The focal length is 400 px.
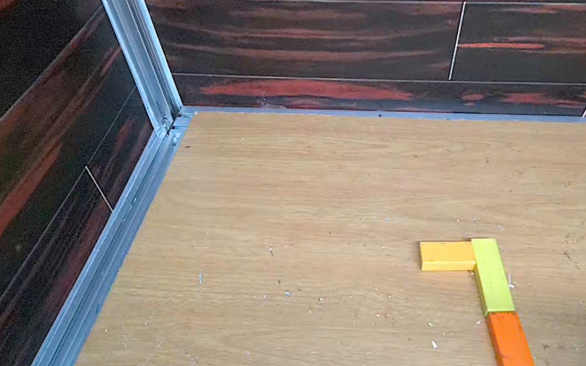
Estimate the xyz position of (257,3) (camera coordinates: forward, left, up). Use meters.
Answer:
(0.555, 0.041, 0.213)

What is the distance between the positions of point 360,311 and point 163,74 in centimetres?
44.6

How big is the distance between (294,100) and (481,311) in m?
0.402

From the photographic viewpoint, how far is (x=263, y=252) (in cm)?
47.5

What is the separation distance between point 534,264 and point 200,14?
51.3 centimetres

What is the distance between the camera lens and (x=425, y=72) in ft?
1.894

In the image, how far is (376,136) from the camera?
1.941ft

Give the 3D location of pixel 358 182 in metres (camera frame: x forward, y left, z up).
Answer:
(0.535, -0.090, -0.001)

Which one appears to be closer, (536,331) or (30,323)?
(536,331)

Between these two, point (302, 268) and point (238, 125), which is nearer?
point (302, 268)

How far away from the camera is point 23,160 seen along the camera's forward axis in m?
0.453

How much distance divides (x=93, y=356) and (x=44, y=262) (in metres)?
0.125

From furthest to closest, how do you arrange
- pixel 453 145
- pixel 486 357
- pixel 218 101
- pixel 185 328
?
pixel 218 101 > pixel 453 145 > pixel 185 328 > pixel 486 357

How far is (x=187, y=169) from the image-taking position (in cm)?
58.8

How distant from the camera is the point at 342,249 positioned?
46.4 cm

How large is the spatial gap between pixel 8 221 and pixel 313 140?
366mm

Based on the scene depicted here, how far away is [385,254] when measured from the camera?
0.451 m

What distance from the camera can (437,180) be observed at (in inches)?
20.53

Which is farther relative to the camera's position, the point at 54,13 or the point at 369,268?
the point at 54,13

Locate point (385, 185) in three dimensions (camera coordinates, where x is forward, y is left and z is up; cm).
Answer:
(52.5, -12.6, -0.5)

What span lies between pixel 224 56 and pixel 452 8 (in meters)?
0.317

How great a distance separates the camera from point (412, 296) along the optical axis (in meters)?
0.411

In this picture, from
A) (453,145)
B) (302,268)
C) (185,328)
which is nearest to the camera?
(185,328)
